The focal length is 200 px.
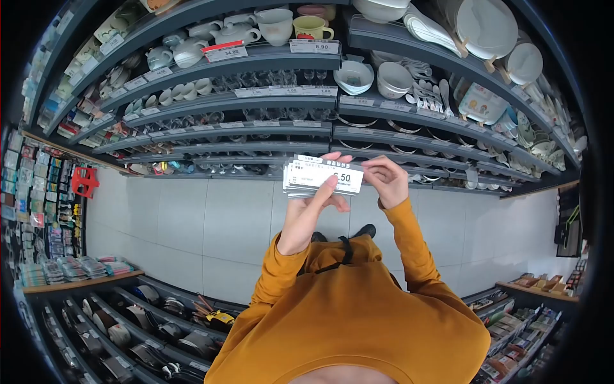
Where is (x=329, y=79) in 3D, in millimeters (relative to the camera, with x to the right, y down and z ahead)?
(101, -350, 509)

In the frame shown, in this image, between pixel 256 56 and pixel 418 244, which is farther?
pixel 256 56

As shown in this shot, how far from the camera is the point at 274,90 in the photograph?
496 mm

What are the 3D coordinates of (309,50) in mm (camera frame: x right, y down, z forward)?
(27, -305, 326)

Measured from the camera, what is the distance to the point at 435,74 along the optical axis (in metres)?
0.502

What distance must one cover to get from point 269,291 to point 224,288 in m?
1.477

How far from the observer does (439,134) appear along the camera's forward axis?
2.230 ft

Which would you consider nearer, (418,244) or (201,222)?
(418,244)

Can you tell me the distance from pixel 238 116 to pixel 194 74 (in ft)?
0.831

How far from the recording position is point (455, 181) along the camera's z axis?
1253mm

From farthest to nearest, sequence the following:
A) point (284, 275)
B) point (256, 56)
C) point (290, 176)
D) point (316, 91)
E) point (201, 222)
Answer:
point (201, 222), point (316, 91), point (256, 56), point (284, 275), point (290, 176)

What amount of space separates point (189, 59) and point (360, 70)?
0.487 meters

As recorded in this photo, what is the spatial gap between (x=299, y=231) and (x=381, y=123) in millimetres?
659

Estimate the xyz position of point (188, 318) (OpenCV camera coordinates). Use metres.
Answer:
(-0.945, 1.069, 1.284)

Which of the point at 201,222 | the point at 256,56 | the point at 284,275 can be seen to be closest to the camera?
the point at 284,275

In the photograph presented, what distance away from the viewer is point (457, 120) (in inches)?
18.59

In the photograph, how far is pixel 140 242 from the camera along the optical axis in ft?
5.456

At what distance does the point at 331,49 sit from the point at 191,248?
177.8cm

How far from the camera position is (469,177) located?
95.8cm

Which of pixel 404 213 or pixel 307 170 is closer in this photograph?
pixel 307 170

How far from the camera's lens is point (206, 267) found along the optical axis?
5.081ft

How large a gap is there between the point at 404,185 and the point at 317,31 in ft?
1.163

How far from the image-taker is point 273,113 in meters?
0.695
